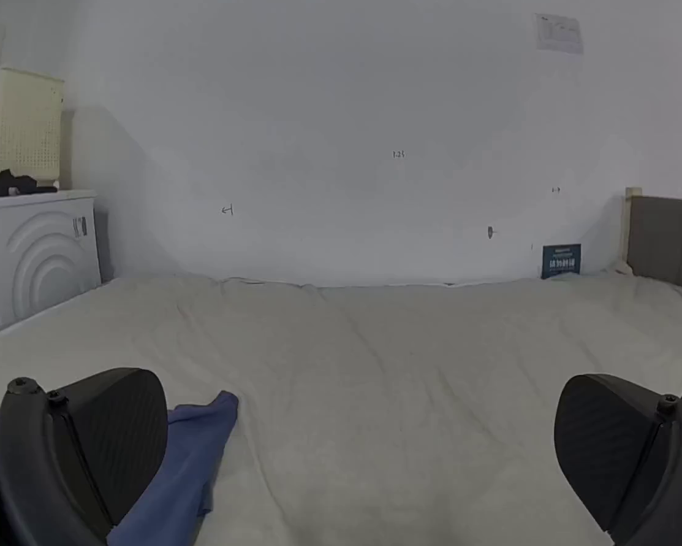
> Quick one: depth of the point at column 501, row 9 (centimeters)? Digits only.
95.0
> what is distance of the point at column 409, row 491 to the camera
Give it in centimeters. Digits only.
37.7
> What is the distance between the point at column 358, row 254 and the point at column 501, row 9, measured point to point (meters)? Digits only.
1.093
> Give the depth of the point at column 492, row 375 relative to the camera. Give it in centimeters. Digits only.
60.3
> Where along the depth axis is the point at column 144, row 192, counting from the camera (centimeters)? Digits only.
128.6
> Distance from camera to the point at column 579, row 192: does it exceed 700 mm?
yes
